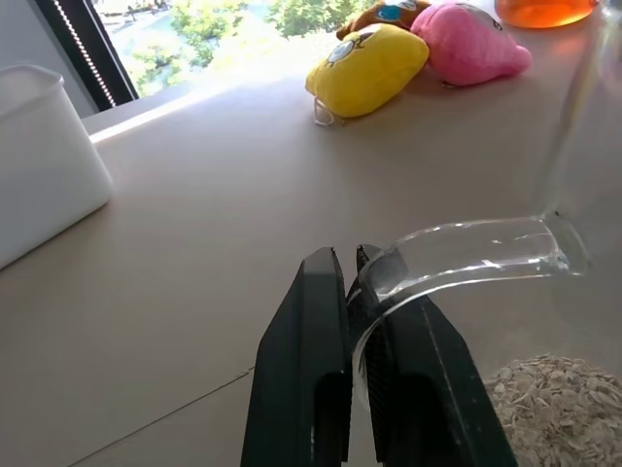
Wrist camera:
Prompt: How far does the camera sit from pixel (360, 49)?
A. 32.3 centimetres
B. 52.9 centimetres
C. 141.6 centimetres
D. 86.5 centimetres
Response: A

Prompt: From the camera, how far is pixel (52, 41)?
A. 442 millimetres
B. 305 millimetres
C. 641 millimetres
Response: C

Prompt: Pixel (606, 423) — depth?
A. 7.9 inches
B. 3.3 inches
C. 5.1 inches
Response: C

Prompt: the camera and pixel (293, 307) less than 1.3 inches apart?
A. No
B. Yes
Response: A

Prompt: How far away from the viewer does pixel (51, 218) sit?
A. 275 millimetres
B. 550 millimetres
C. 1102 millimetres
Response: A

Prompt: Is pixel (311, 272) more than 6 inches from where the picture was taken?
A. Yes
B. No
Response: B

